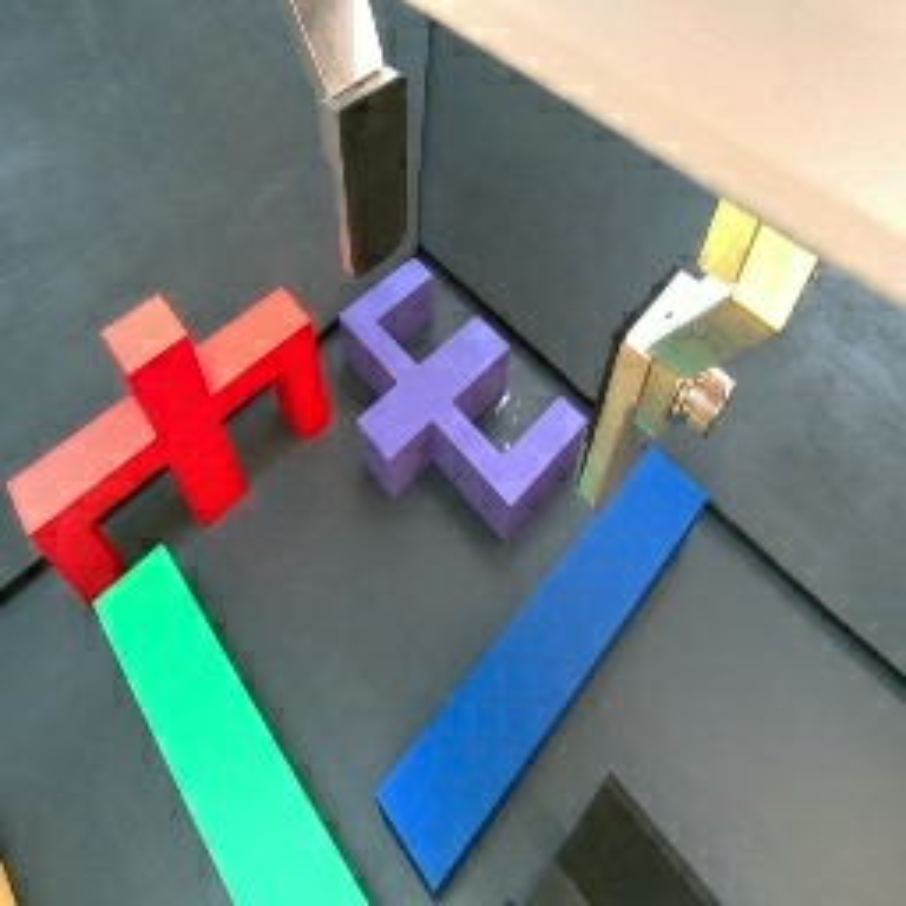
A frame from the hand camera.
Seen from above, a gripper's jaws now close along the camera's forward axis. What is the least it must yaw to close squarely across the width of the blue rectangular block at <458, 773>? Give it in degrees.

44°

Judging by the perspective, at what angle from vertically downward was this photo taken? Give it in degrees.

37°

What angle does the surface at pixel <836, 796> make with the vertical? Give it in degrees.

90°

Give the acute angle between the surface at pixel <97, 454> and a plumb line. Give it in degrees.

89°

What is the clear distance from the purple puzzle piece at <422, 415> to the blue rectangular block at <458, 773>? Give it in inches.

1.3 inches

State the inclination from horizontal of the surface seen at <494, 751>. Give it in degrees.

2°

